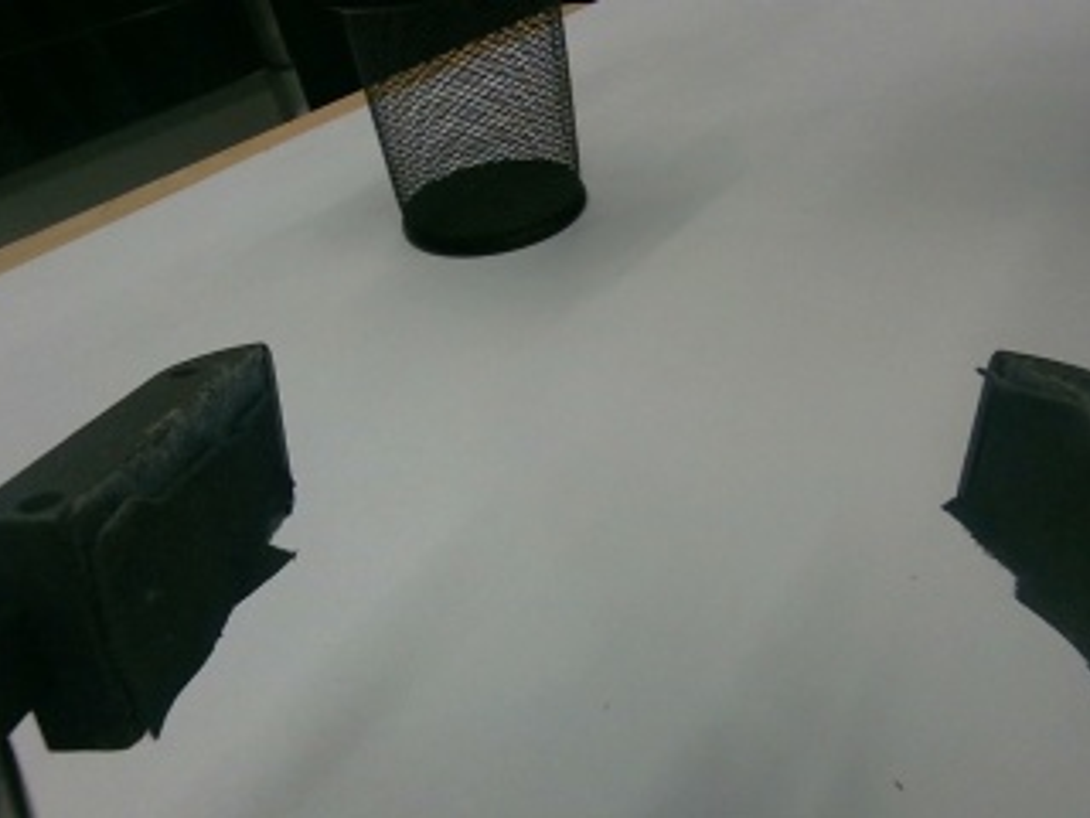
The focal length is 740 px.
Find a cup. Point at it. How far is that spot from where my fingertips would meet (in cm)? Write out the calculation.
Where the fingertips would meet: at (605, 377), depth ≈ 10.8 cm
Cup: at (481, 131), depth ≈ 28.6 cm
Ahead = object depth − fingertip depth = 28.6 − 10.8 = 17.8 cm
Right of the fingertips ≈ -4.0 cm
Down from the fingertips ≈ -10.3 cm
Straight-line distance = √(ahead² + right² + down²) = √(17.8² + (-4.0)² + (-10.3)²) = 21.0 cm
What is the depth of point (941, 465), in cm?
18.8
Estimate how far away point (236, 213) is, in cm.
38.3
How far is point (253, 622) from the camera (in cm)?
17.8
